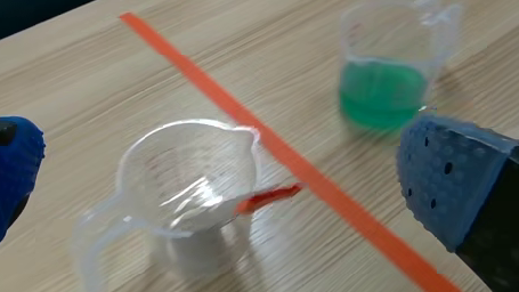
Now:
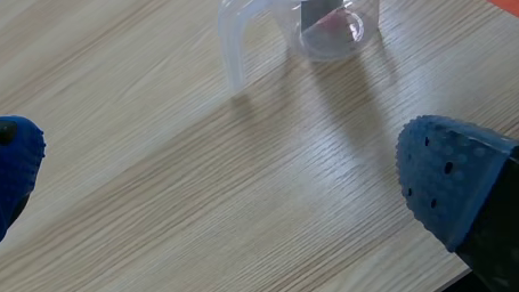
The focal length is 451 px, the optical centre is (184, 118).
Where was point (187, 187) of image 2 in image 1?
out of view
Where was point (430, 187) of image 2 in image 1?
on the gripper
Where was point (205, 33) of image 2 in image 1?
[64, 215]
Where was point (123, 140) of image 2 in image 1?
out of view
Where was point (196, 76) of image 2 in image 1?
[46, 273]
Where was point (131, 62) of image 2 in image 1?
out of view
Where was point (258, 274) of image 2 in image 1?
out of view
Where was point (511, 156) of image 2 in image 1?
on the gripper
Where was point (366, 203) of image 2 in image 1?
out of view
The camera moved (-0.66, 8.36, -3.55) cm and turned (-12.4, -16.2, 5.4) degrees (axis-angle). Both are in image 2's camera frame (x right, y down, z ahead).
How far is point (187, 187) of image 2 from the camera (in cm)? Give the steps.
In image 1: out of view, so can't triangulate
Depth by eye: about 35.3 cm
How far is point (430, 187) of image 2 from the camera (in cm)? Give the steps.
In image 1: it moves with the camera, so can't triangulate
Depth by eye: about 9.7 cm
